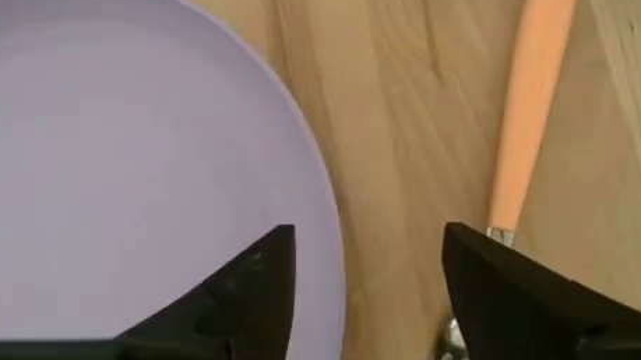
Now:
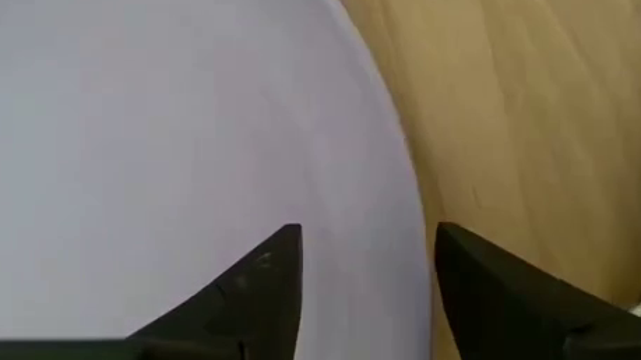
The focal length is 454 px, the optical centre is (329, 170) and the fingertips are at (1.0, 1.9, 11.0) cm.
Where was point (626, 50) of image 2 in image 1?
[470, 139]
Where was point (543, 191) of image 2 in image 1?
[420, 233]
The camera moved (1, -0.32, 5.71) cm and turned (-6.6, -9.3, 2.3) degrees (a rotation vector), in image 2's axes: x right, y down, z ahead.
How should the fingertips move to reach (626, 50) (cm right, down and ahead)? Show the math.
In image 1: (470, 139)
Lens distortion: small
With the camera's turn undone = (470, 139) rotated by (6.6, 9.3, -2.3) degrees = (556, 74)
Parallax in x = 556 - 626 = -70 px
Pixels from centre = 556 - 329 = 227 px
Depth = (focal length * move right - pixels from centre * move ahead) / parallax = (454 * 1 - 227 * 5.71) / (-70) = (454 - 1296.17) / (-70) = -842.17 / (-70) = 12.0 cm
Right of the camera = (x - centre x) * depth / focal length = (626 - 329) * 12.0 / 454 = 7.9 cm
Down from the camera = (y - centre y) * depth / focal length = (50 - 170) * 12.0 / 454 = -3.2 cm
Offset = (right, down, depth) - fingertips = (7.9, -3.2, 12.0) - (1.0, 1.9, 11.0) = (6.9, -5.1, 1.0) cm
Would the fingertips close on that exact spot? no
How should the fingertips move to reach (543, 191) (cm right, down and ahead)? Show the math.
In image 1: (420, 233)
Lens distortion: small
With the camera's turn undone = (420, 233) rotated by (6.6, 9.3, -2.3) degrees = (500, 177)
Parallax in x = 500 - 543 = -43 px
Pixels from centre = 500 - 329 = 171 px
Depth = (focal length * move right - pixels from centre * move ahead) / parallax = (454 * 1 - 171 * 5.71) / (-43) = (454 - 976.41) / (-43) = -522.41 / (-43) = 12.1 cm
Right of the camera = (x - centre x) * depth / focal length = (543 - 329) * 12.1 / 454 = 5.7 cm
Down from the camera = (y - centre y) * depth / focal length = (191 - 170) * 12.1 / 454 = 0.6 cm
Offset = (right, down, depth) - fingertips = (5.7, 0.6, 12.1) - (1.0, 1.9, 11.0) = (4.7, -1.3, 1.1) cm
Would the fingertips close on that exact spot? no
